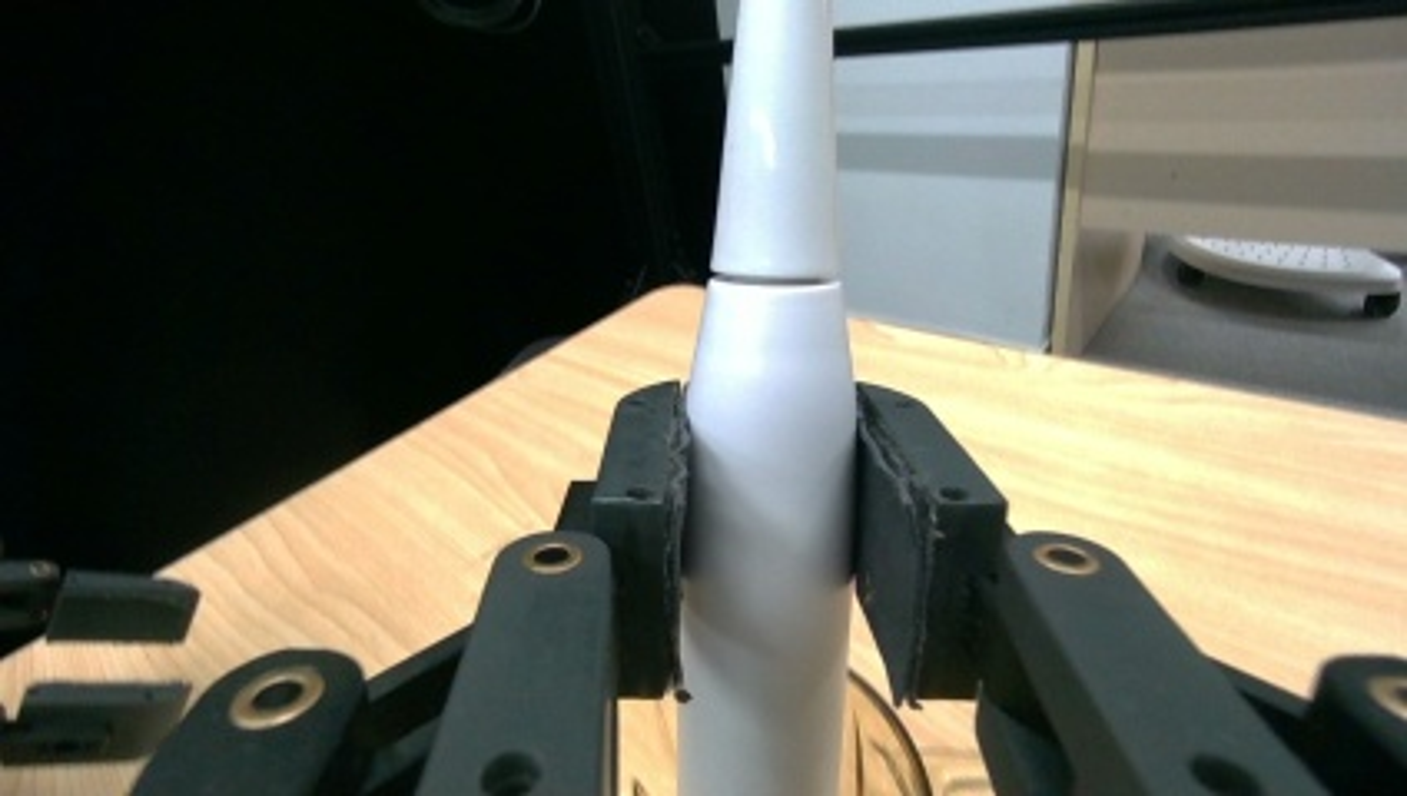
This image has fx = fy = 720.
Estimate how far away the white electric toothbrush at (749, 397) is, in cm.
9.1
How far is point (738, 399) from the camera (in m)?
0.090
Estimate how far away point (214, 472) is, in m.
1.080
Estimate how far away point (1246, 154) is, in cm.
102.7
